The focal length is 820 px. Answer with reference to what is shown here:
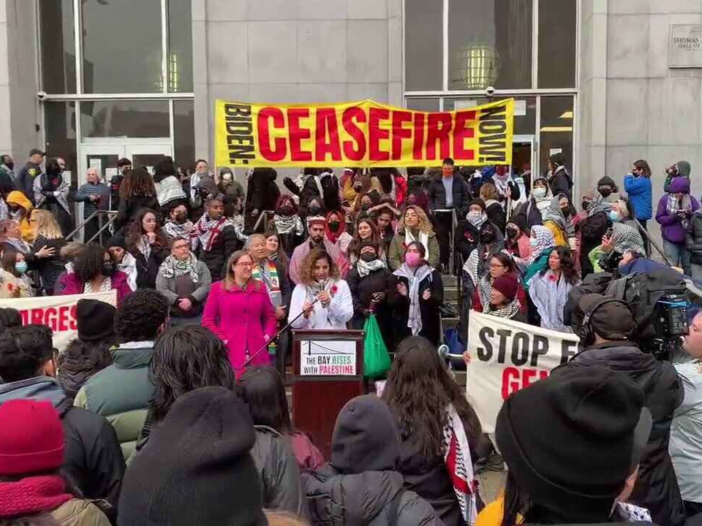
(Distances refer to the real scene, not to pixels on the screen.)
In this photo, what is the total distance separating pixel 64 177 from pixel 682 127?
1278cm

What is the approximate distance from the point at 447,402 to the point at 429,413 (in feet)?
0.55

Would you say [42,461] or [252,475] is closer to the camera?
[252,475]

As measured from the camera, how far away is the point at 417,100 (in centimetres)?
1900

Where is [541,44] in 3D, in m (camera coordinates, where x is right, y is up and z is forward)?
(4.46, 5.13, 19.00)

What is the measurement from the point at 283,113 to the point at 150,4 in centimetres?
965

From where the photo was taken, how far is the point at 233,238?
11.3m

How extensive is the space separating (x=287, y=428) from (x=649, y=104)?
15.3m

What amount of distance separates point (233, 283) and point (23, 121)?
43.1 feet

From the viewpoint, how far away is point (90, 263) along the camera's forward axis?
8366mm

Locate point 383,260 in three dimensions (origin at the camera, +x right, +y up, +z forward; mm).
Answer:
(400, 31, 10015)

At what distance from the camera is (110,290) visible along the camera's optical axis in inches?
341

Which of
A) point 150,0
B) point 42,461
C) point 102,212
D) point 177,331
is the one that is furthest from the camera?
point 150,0

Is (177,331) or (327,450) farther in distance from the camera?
(327,450)

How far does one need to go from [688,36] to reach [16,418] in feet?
55.7

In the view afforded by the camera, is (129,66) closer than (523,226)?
No

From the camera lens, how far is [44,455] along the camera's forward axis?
283 cm

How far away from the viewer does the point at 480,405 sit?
710 cm

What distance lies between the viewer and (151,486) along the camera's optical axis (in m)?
2.05

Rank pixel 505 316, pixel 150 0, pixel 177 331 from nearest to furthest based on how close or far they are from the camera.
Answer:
pixel 177 331 → pixel 505 316 → pixel 150 0

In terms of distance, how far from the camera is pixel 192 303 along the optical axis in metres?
8.97

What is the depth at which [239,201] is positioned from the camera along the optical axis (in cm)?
1387

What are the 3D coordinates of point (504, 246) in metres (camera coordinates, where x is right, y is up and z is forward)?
(2.08, 0.22, 11.00)
